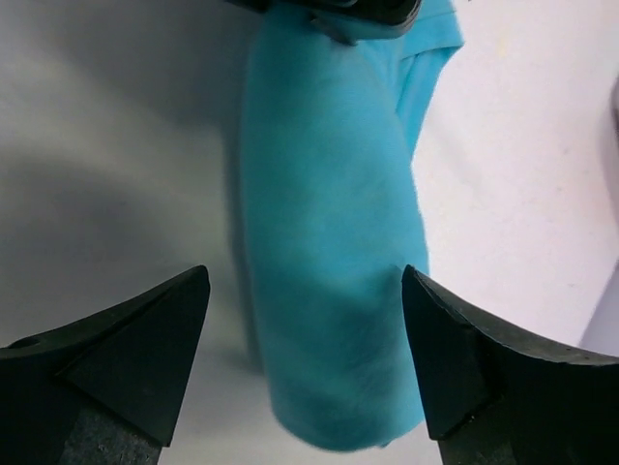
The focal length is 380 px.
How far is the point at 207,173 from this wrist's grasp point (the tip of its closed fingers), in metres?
0.057

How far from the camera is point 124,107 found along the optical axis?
13.2 cm

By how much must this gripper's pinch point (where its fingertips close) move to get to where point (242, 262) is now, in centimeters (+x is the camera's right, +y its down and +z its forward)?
(-2.9, -0.4, 2.4)

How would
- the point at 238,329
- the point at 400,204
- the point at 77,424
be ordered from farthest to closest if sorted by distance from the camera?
1. the point at 238,329
2. the point at 400,204
3. the point at 77,424

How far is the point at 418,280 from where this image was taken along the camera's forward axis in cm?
12.8

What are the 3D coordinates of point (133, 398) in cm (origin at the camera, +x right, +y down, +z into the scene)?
(-4.4, 4.1, 9.1)

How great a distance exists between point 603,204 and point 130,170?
497 millimetres

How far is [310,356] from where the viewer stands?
0.486ft

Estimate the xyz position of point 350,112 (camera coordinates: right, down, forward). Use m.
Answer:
(0.011, -0.040, 0.129)

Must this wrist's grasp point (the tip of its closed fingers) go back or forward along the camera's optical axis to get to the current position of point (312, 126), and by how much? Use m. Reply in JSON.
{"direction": "back", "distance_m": 0.021}

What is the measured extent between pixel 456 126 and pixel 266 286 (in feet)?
0.561

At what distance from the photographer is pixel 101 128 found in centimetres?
12.9

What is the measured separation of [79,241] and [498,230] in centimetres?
28.6

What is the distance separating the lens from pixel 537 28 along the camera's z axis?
0.273 m

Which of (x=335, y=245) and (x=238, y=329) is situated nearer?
(x=335, y=245)

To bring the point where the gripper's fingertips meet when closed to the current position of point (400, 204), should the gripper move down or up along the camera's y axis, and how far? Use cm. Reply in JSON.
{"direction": "up", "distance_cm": 2.8}

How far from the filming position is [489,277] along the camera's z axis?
0.314 metres

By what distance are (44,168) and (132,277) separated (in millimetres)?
48

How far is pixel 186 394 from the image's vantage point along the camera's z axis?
17.1cm

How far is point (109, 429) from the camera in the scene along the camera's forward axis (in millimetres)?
81

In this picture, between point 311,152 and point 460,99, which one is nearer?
point 311,152

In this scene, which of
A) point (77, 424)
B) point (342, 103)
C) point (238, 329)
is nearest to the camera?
point (77, 424)

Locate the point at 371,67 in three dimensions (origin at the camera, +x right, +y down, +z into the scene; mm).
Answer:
(20, -59, 137)

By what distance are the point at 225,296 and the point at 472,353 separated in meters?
0.118

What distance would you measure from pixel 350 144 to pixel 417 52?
0.096 metres

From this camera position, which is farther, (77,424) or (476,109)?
(476,109)

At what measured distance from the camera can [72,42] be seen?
11.9cm
